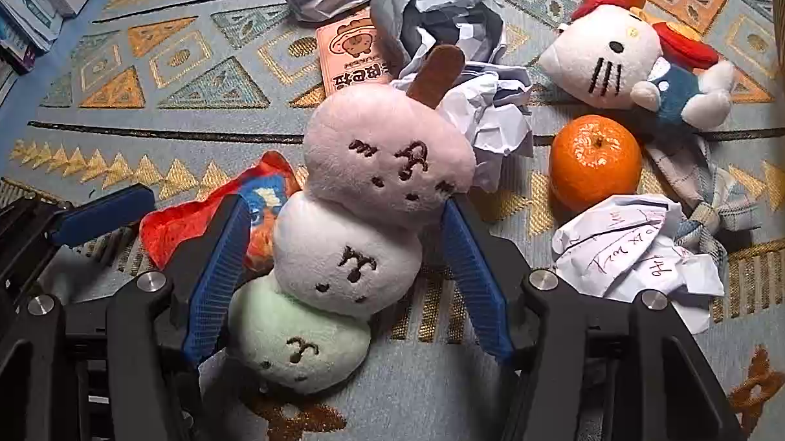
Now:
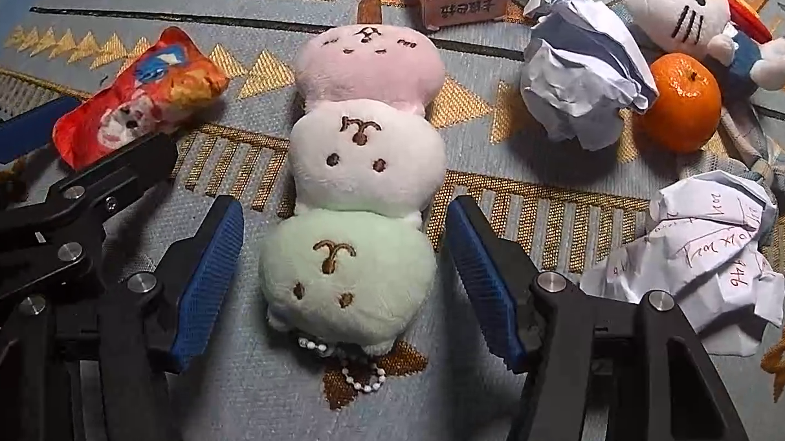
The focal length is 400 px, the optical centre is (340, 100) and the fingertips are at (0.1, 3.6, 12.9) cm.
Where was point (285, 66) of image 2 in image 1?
[227, 176]
